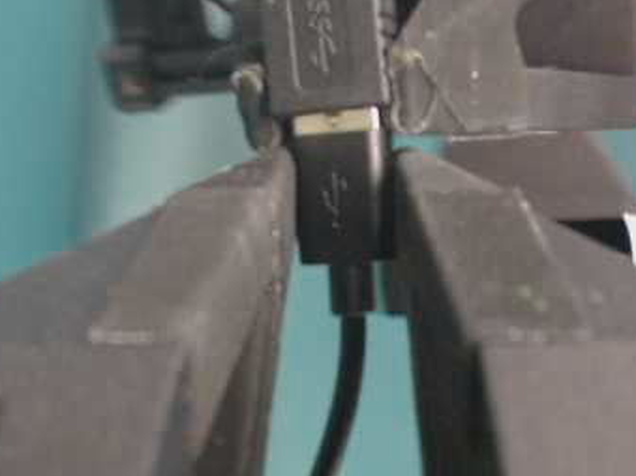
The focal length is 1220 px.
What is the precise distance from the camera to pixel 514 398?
0.077 meters

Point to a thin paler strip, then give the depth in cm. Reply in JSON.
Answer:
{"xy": [334, 113], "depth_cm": 15.8}

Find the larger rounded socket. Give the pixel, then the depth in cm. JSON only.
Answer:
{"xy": [327, 21], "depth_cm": 15.7}

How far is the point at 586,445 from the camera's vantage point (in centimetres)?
7.2

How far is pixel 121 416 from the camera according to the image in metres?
0.076

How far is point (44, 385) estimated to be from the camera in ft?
0.259

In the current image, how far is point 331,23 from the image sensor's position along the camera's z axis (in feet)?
0.514

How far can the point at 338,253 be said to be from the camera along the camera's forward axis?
0.529ft

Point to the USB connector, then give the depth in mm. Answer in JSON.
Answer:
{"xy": [340, 203], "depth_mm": 160}
